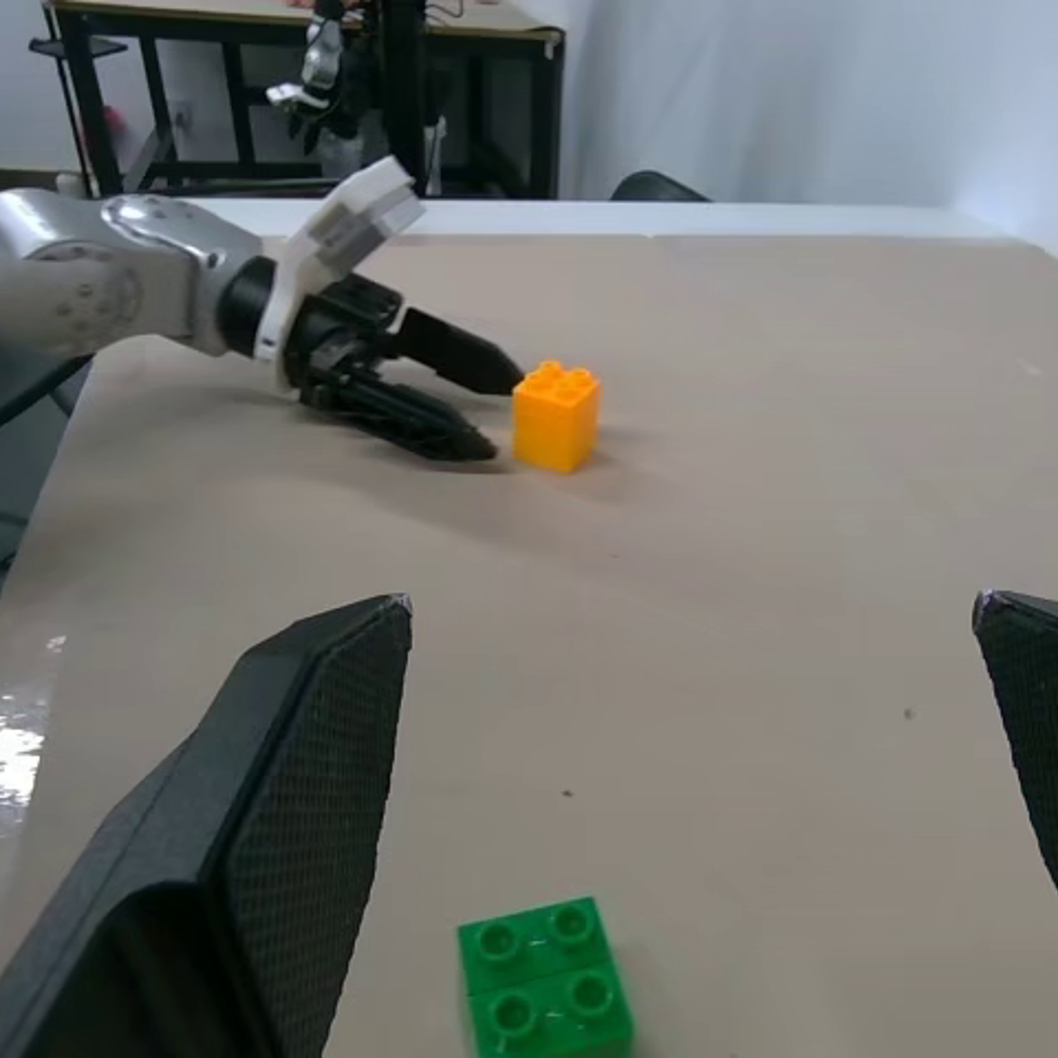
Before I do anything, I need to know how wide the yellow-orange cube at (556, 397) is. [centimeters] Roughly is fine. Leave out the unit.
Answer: 4
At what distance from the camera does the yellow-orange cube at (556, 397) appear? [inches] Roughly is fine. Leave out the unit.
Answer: 15
